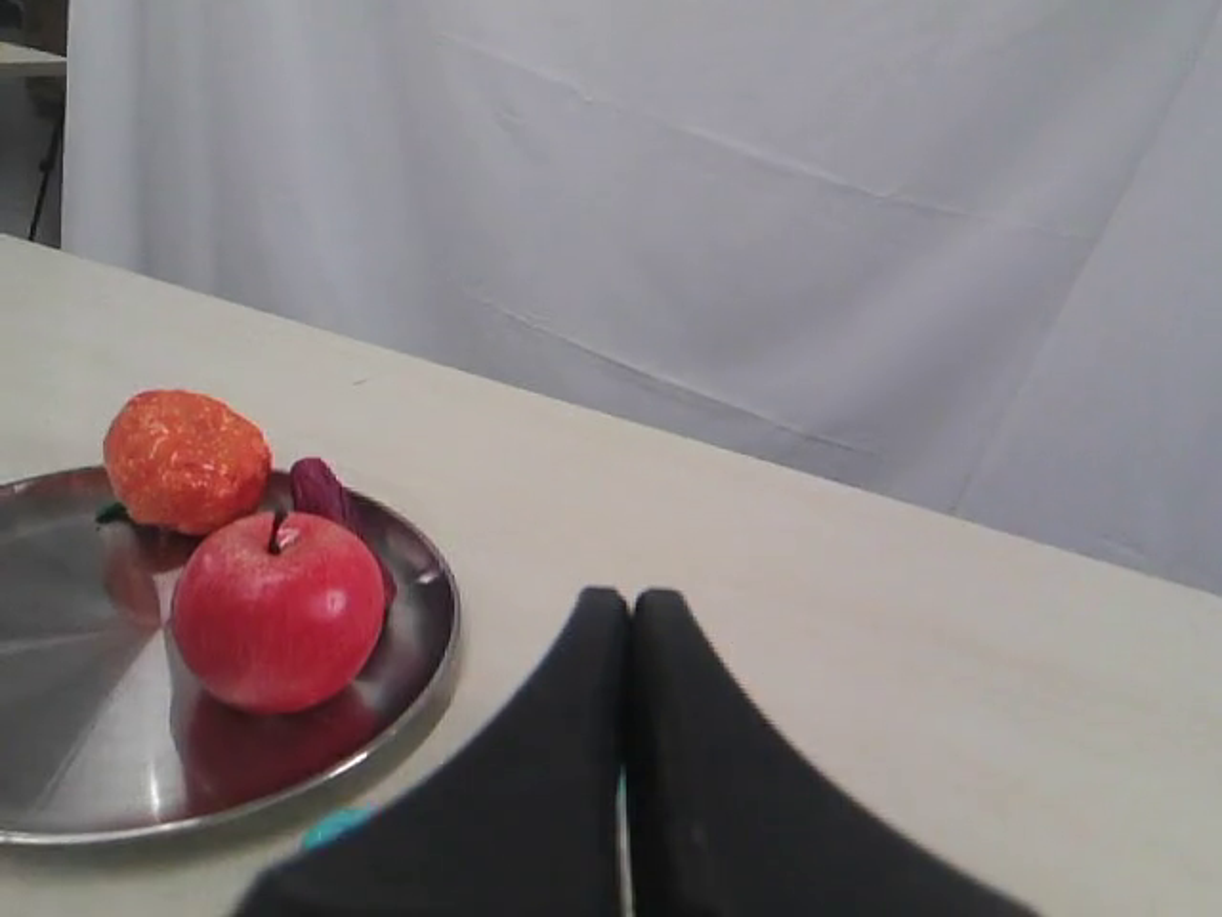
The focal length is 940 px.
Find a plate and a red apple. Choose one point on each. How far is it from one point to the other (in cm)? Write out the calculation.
Plate: pixel (117, 749), depth ≈ 36.5 cm
Red apple: pixel (277, 597), depth ≈ 36.5 cm
Offset across the image ≈ 8.4 cm
Depth offset = 36.5 - 36.5 = 0.0 cm
Distance = √(offset across the image² + depth offset²) = √(8.4² + 0.0²) = 8.4 cm
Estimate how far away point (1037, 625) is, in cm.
56.4
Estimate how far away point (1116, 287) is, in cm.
92.2
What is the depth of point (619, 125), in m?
1.014
